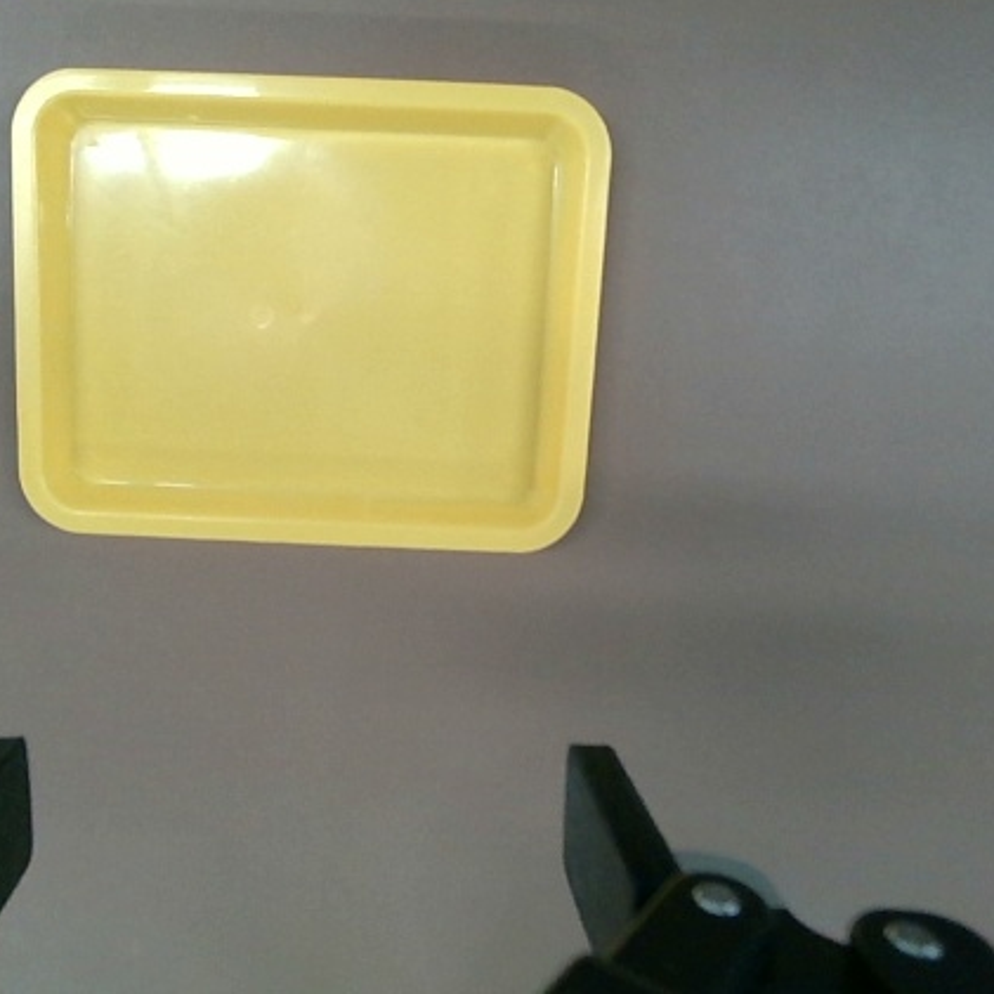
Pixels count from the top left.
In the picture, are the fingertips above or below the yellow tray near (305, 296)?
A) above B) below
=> B
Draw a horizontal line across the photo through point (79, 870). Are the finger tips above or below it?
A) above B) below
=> A
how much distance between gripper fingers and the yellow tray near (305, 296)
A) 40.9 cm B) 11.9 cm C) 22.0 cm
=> A
